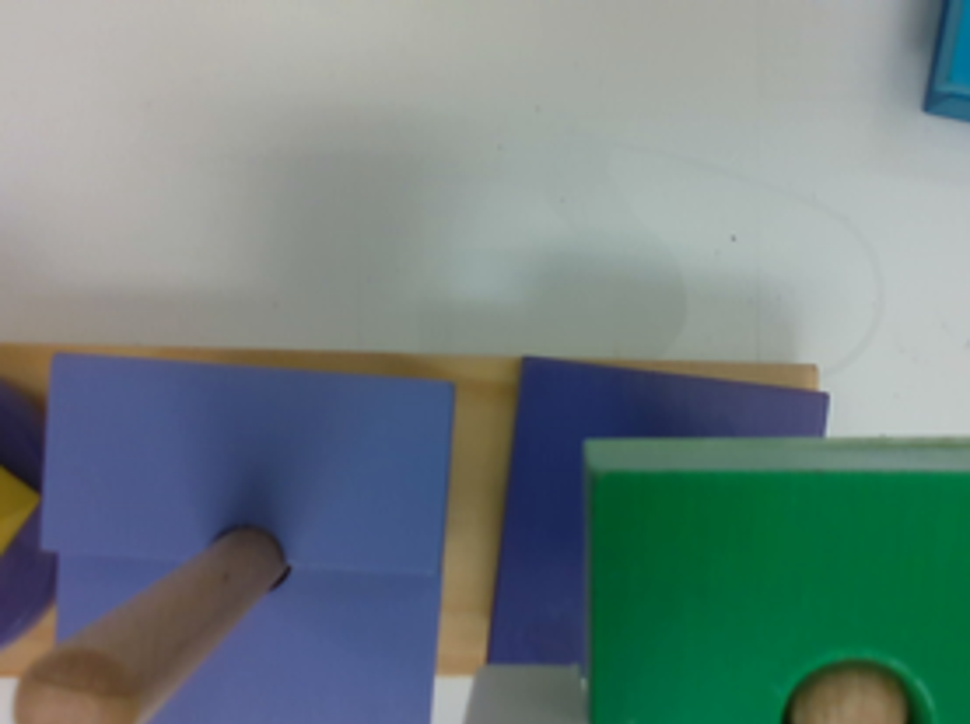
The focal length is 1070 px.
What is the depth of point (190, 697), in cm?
22.1
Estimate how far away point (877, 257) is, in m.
0.312
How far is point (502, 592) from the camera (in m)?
0.276
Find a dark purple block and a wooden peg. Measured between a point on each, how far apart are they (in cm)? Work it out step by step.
Dark purple block: at (572, 403), depth ~ 27.2 cm
Wooden peg: at (99, 687), depth ~ 11.8 cm
Offset in the image plane ~ 6.2 cm
Depth offset = 27.2 - 11.8 = 15.4 cm
Total distance = sqrt(offset in the image plane**2 + depth offset**2) = sqrt(6.2**2 + 15.4**2) = 16.6 cm
